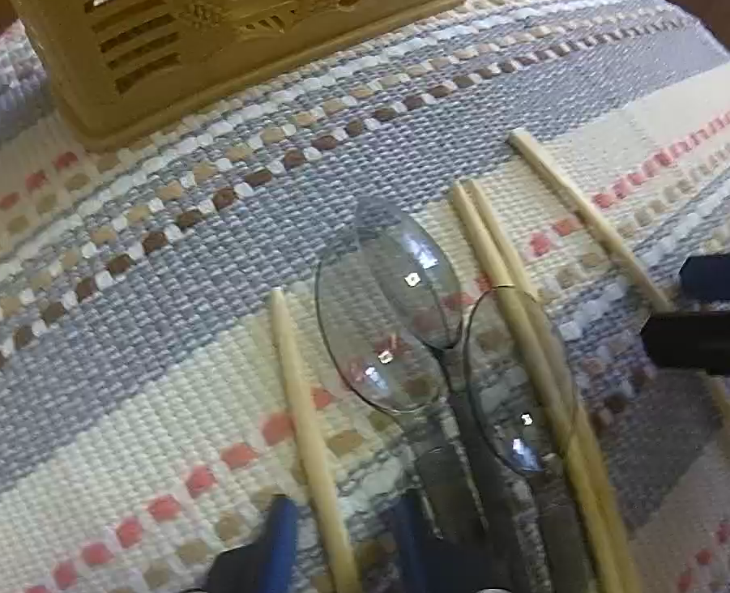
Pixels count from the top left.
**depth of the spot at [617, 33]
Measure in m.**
That's 0.221 m.

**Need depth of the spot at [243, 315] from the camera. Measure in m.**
The depth is 0.139 m.

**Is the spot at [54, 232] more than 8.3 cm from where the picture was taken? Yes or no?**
Yes

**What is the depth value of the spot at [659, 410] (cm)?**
14.5 cm from the camera.

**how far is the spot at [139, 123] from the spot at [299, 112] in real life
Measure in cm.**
The distance is about 5.6 cm.

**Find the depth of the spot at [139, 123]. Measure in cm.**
Around 15.6 cm.

